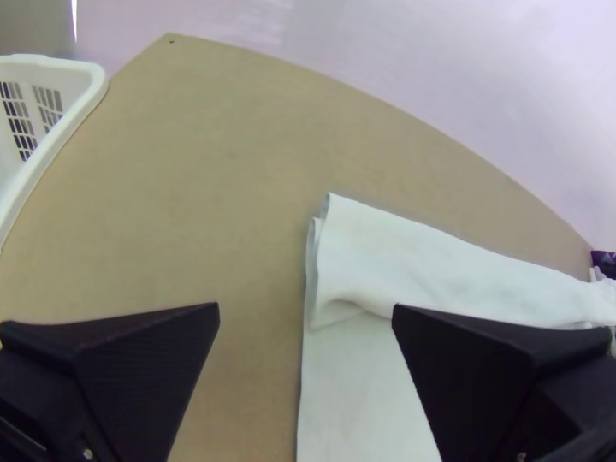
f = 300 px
(1) Need the closer of pixel (381, 392) and pixel (468, 86) to the camera. Tell me briefly.
Solution: Pixel (381, 392), by the look of it.
(2) Who's farther from the camera here, pixel (496, 415) or pixel (127, 21)? Tell me briefly.
Solution: Farther: pixel (127, 21)
(3) For the log: distance between pixel (212, 138) and pixel (243, 215)? Tell me briefly.
Solution: They're about 8.7 centimetres apart.
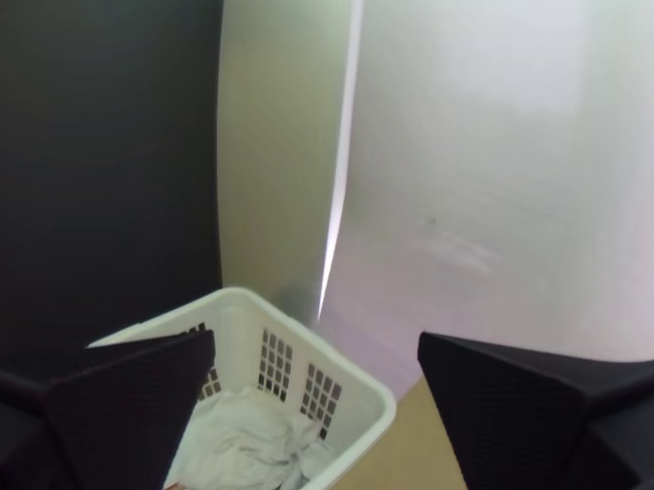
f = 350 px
(4) Need the closer of pixel (149, 302) and pixel (479, 332) to the camera. Tell me briefly.
Solution: Pixel (479, 332), by the look of it.
(5) Who's farther from the camera here, pixel (157, 260) or pixel (249, 364)? Tell me briefly.
Solution: Farther: pixel (157, 260)
(6) For the log: distance between pixel (149, 302) and pixel (479, 332)? Tell me briefly.
Solution: They're about 106.6 centimetres apart.
